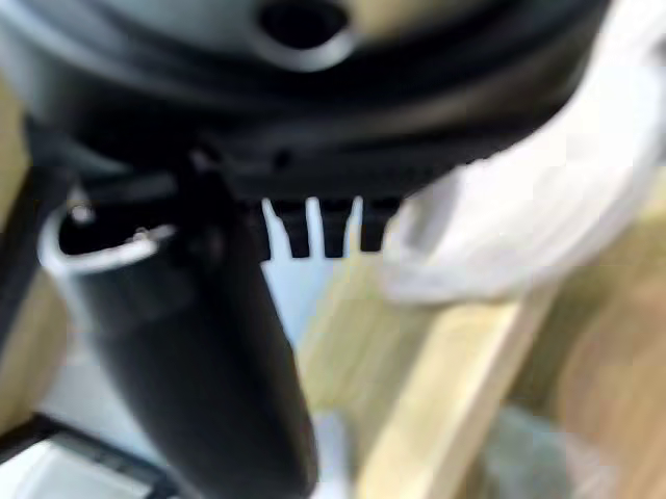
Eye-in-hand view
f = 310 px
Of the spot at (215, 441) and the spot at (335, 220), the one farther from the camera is the spot at (335, 220).
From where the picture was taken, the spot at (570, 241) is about 131mm away.
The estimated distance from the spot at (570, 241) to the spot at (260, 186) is 133mm.
